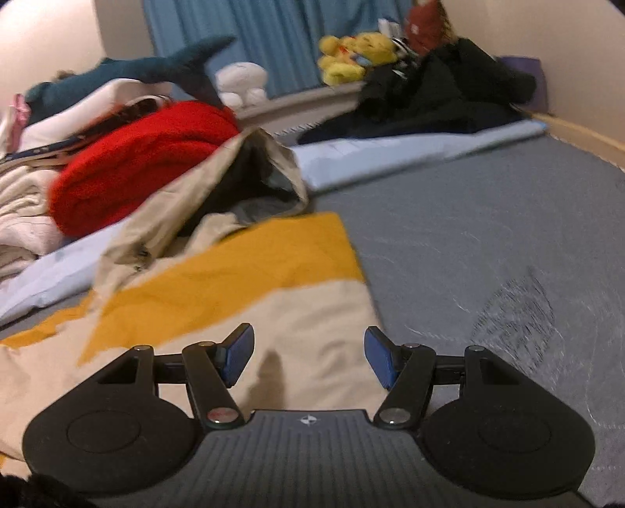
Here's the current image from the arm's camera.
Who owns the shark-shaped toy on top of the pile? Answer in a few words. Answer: Can't tell from the photo.
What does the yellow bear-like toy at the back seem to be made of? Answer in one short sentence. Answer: It seems to be made of soft plush fabric.
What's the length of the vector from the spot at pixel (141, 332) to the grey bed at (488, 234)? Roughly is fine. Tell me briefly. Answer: Around 0.36 meters.
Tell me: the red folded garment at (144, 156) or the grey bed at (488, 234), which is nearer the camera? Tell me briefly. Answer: The grey bed, by the look of it.
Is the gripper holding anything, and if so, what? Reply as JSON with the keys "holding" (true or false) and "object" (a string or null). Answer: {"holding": false, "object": null}
